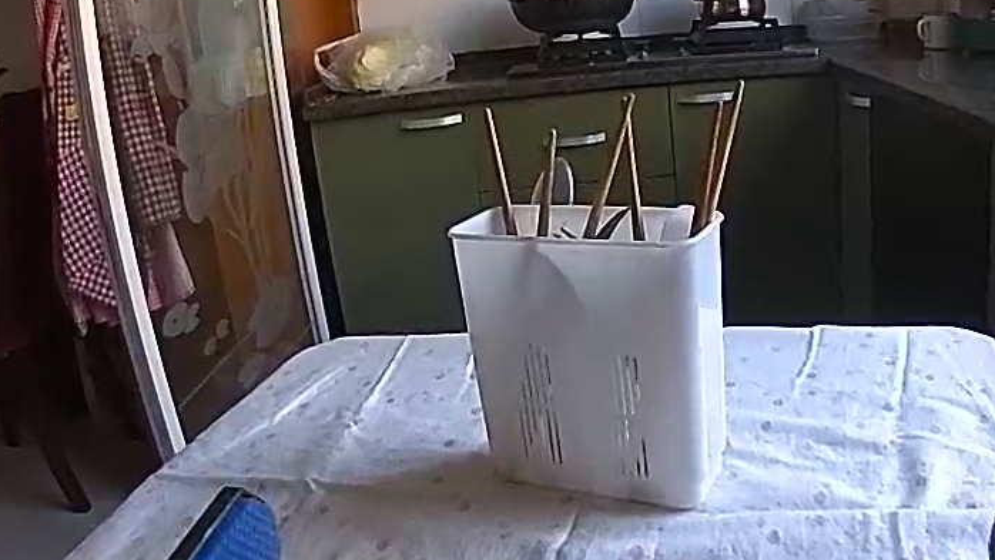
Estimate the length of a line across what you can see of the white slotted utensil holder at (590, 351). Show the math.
Actual size ≈ 14.2 cm
Edge pixels: (473, 361), (723, 353)
Apparent size = √((723 - 473)² + (361 - 353)²) = 250 px
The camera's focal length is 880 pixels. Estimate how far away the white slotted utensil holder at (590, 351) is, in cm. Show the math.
Distance from the camera = focal length × actual size / apparent size = 880 × 14.2 / 250 = 50.0 cm
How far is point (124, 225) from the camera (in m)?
1.191
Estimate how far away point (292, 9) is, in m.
2.028
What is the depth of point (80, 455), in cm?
196.8
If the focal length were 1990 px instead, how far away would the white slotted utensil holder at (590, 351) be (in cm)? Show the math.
Distance from the camera = focal length × actual size / apparent size = 1990 × 14.2 / 250 = 113.0 cm
